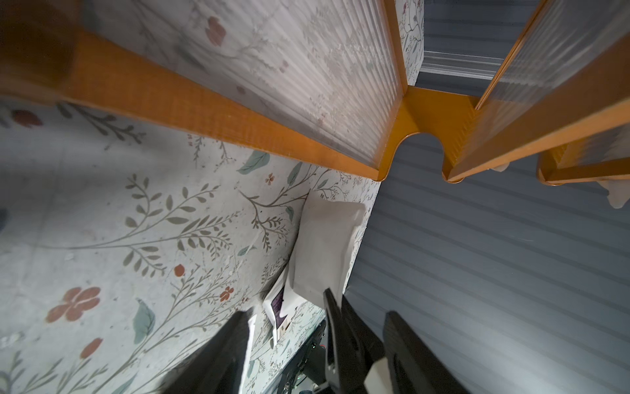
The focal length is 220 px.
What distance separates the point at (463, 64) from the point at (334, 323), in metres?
0.731 m
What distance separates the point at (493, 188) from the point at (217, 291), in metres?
0.722 m
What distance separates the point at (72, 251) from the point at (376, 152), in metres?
0.454 m
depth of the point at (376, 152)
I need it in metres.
0.466 m
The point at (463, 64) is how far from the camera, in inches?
24.2 in
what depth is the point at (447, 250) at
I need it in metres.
0.656 m
